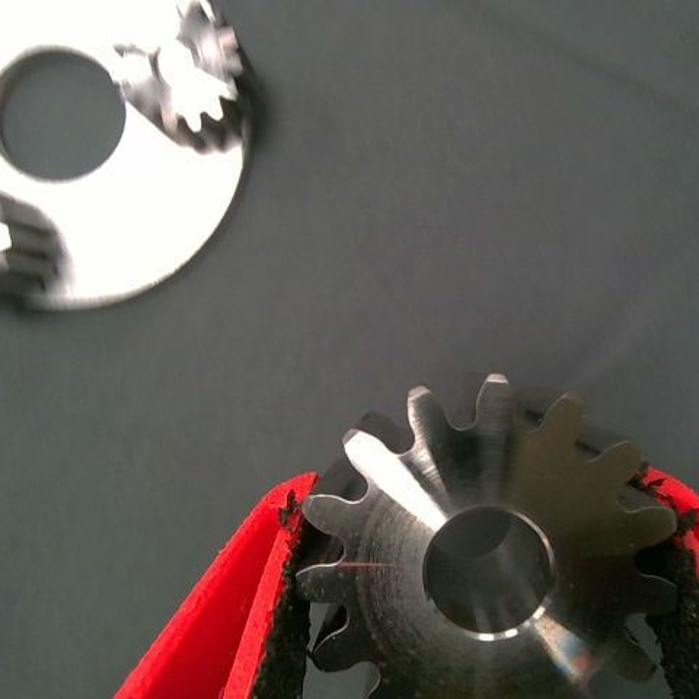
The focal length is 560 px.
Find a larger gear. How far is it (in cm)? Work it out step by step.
Location: (492, 559)
Edge pixels: (331, 537), (670, 537)
Span in the image = 670 − 331 = 339 px
Actual span ≈ 4.5 cm
Distance from the camera = focal length × actual span ÷ span in the image = 560 × 4.5 ÷ 339 = 7.4 cm
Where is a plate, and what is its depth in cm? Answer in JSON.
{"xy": [112, 220], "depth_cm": 20.7}
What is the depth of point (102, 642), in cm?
21.3
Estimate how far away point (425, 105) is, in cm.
22.5
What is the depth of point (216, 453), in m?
0.219
